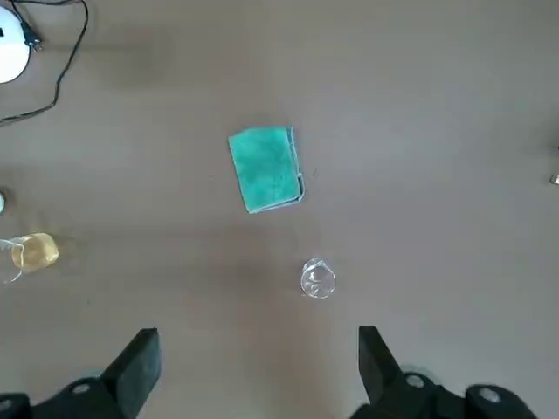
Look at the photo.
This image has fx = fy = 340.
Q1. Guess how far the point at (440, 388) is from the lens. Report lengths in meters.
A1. 0.116 m

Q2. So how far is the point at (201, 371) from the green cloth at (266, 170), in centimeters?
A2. 43.1 cm

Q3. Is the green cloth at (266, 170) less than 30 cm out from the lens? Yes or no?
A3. No

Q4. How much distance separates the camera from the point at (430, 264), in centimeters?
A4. 63.8 cm

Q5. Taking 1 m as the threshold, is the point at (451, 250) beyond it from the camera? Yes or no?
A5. No

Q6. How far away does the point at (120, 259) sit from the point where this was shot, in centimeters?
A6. 67.4 cm

